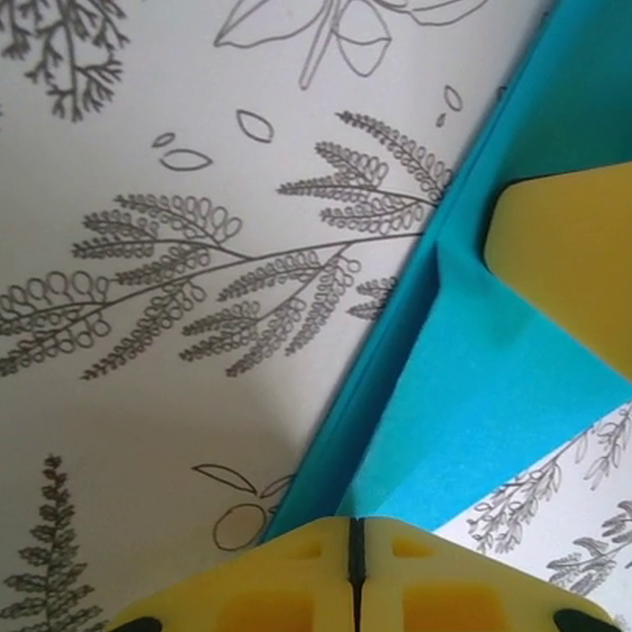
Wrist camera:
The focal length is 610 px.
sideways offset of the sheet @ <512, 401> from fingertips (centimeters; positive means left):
-3.1
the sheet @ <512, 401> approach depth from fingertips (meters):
0.032
